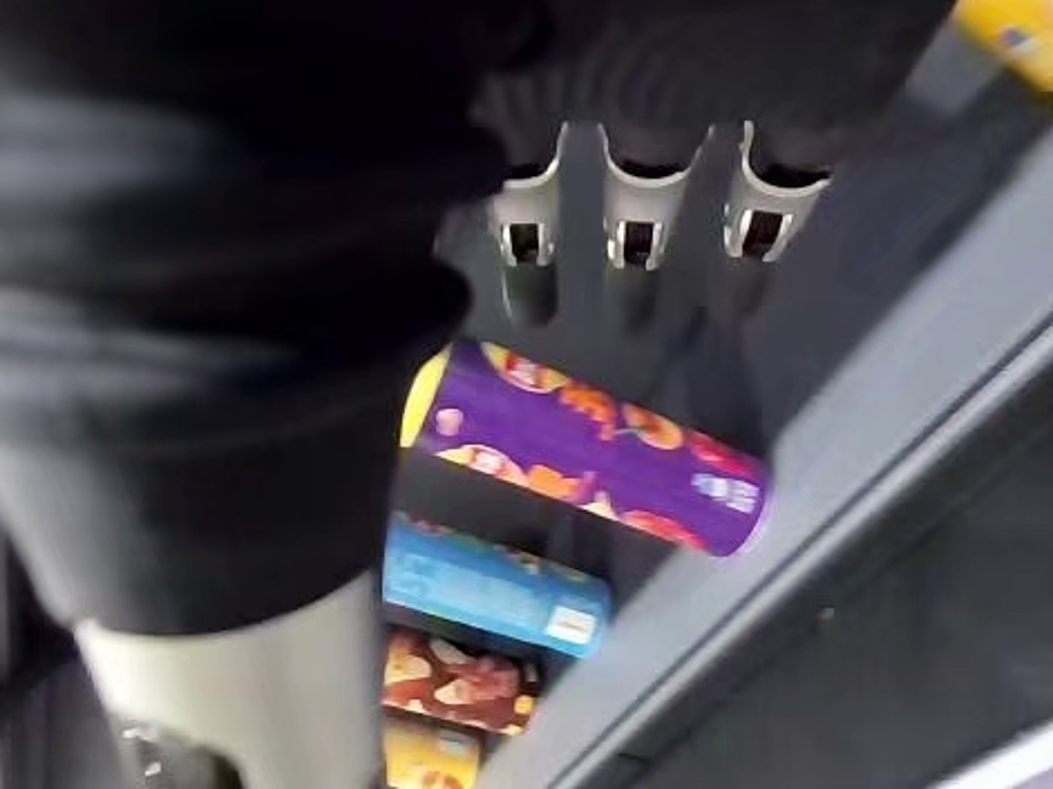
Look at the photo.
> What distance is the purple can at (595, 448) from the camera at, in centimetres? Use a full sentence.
The estimated depth of the purple can at (595, 448) from the camera is 34 centimetres.
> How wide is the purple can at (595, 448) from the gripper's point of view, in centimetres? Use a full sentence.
Edge to edge, the purple can at (595, 448) spans 6 centimetres.
